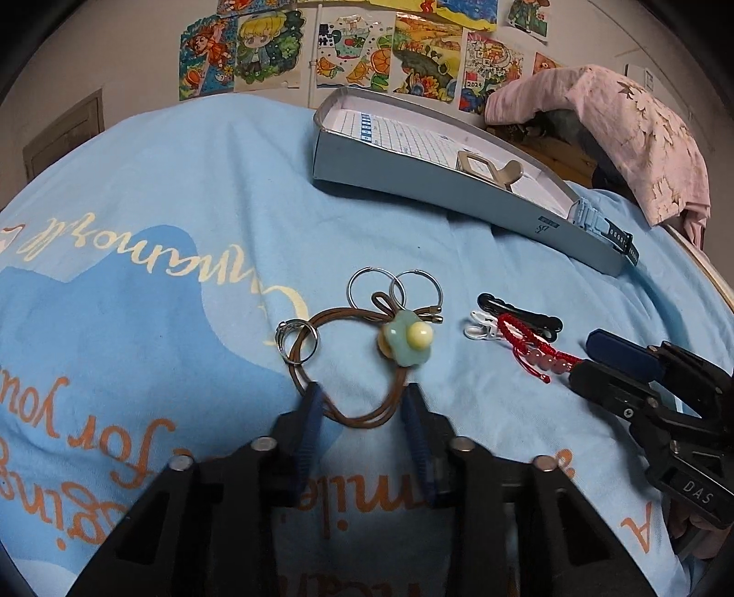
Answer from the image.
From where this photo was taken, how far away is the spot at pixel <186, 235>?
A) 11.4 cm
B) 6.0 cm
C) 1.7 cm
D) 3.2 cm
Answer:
A
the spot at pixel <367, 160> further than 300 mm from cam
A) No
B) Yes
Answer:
A
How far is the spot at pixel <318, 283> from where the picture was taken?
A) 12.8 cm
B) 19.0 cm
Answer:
A
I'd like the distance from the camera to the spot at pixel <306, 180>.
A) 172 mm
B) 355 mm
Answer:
A
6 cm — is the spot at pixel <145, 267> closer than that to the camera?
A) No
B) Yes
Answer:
A
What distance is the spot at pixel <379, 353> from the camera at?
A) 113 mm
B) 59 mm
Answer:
A
